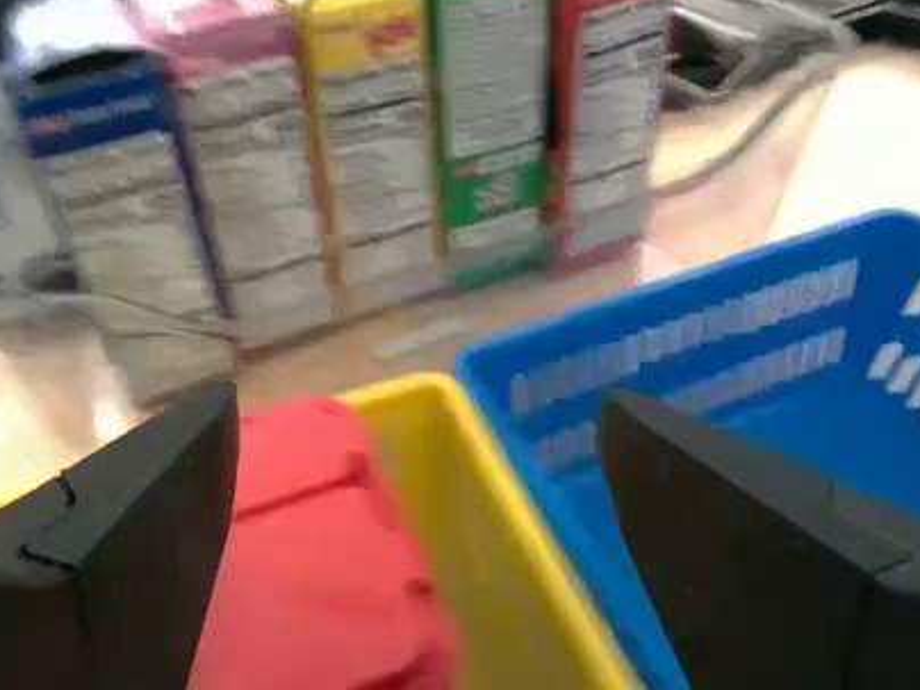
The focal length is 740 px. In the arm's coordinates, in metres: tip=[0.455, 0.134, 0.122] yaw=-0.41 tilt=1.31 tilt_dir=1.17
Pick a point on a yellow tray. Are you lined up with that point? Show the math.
Yellow tray: at (495, 552)
Where the gripper would land if lowered straight down: (414, 525)
Offset right in the picture ≈ 0.021 m
Offset up in the picture ≈ 0.020 m (measured in the arm's xy plane; from this camera angle, the point appears below the landing spot)
Picture right, in the arm's axes = (cos(yaw), sin(yaw)) = (cos(-0.41), sin(-0.41)) = (0.917, -0.399)
Picture up, in the arm's axes = (-sin(yaw), cos(yaw)) = (0.399, 0.917)
Move = offset right × picture right + offset up × picture up = 0.021 × (0.917, -0.399) + 0.020 × (0.399, 0.917) = (0.027, 0.010) m
Goal = tip + move = (0.455, 0.134) + (0.027, 0.010) = (0.482, 0.144) m
Distance to move = √(0.027² + 0.010²) = 0.029 m
Lined up (within 0.02 m)? 0.029 ≥ 0.02, so no
